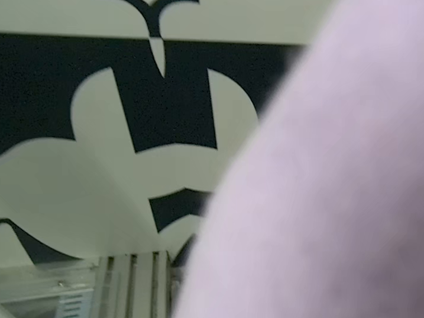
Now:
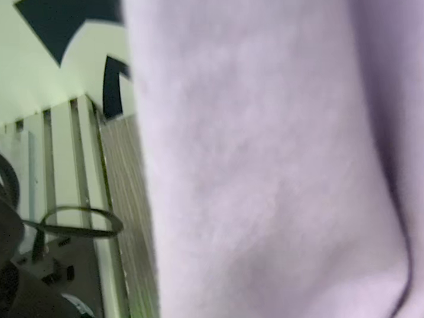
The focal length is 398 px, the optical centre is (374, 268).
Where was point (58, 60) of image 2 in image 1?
[158, 230]
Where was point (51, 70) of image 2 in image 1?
[151, 233]
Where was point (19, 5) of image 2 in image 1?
[151, 200]
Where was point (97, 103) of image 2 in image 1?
[171, 257]
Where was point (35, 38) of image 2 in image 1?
[151, 216]
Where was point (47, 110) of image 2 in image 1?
[134, 254]
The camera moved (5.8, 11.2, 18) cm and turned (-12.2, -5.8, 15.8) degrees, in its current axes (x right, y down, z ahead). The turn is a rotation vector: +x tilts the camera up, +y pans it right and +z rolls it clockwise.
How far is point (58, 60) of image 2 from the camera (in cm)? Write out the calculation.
In image 1: (158, 230)
Lens distortion: small, but non-square pixels can throw off triangulation
Depth by eye ≈ 42.8 cm
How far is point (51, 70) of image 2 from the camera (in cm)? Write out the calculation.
In image 1: (151, 233)
Lens distortion: small, but non-square pixels can throw off triangulation
Depth by eye ≈ 43.1 cm
